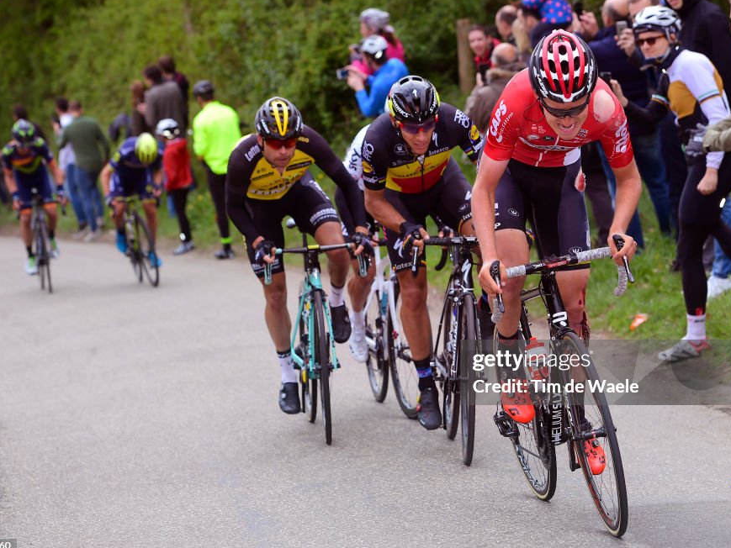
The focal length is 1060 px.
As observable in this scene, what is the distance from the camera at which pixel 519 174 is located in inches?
213

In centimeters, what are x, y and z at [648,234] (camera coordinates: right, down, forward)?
(277, -39, 1033)

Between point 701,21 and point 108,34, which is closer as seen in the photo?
point 701,21

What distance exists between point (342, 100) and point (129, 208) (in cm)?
496

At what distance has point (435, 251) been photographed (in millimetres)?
12165

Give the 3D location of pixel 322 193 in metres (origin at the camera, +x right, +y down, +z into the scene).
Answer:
(-0.31, -0.58, 7.60)

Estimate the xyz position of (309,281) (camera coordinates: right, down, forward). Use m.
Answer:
(-0.36, 0.05, 6.93)

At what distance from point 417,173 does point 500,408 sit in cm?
171

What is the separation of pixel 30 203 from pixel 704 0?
9.54 metres

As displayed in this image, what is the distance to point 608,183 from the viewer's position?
1022cm

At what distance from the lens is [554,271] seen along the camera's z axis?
4.97 meters

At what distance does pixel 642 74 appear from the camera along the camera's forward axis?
32.0 ft

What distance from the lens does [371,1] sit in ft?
55.2

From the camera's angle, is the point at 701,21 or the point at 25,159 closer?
the point at 701,21

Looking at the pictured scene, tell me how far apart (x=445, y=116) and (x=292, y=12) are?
39.9 feet

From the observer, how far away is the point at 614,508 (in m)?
4.65

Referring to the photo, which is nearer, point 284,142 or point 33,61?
point 284,142

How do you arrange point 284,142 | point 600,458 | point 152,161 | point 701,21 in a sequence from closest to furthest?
point 600,458 → point 284,142 → point 701,21 → point 152,161

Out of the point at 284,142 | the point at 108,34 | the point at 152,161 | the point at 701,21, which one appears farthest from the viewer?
the point at 108,34

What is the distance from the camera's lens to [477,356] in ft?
18.7

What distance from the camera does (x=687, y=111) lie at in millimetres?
7601

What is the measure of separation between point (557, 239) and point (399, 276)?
1343mm

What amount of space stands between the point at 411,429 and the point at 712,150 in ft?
8.80
